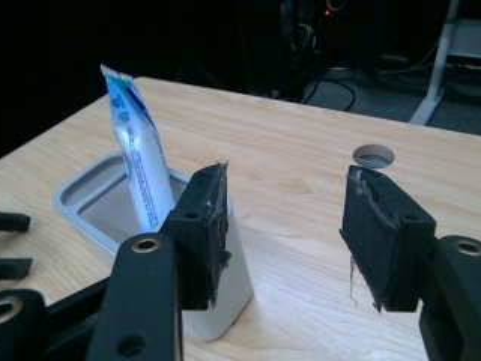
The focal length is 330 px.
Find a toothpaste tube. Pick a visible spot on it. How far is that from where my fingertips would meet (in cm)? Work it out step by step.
Where the fingertips would meet: pixel (285, 199), depth: about 11.2 cm
Toothpaste tube: pixel (134, 128), depth: about 23.0 cm
Ahead = object depth - fingertip depth = 23.0 - 11.2 = 11.8 cm
Right of the fingertips: about -9.7 cm
Down from the fingertips: about -4.3 cm
Total distance = sqrt(ahead^2 + right^2 + down^2) = sqrt(11.8^2 + (-9.7)^2 + (-4.3)^2) = 15.9 cm
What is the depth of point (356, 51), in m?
1.63
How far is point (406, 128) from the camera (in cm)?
43.6
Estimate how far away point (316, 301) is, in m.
0.28
